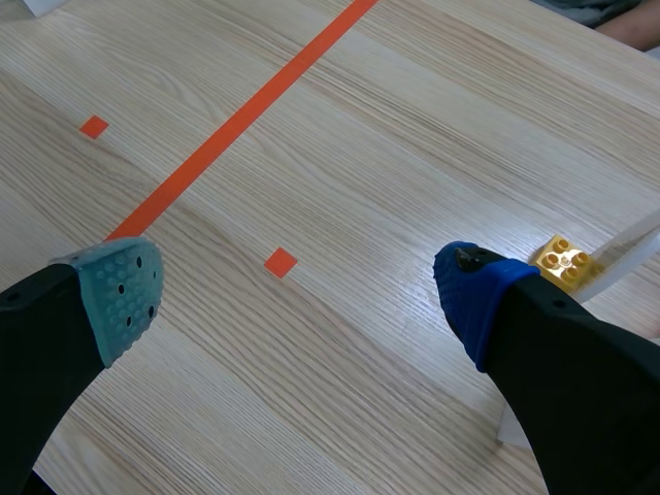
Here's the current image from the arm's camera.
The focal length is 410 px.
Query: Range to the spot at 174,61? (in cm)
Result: 39.4 cm.
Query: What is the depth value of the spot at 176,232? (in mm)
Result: 325 mm.
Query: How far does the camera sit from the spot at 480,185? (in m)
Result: 0.347 m.
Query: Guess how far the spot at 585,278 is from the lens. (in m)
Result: 0.284 m.
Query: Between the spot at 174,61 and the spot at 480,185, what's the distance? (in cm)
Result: 31.5 cm.
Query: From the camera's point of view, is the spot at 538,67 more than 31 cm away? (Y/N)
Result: Y.
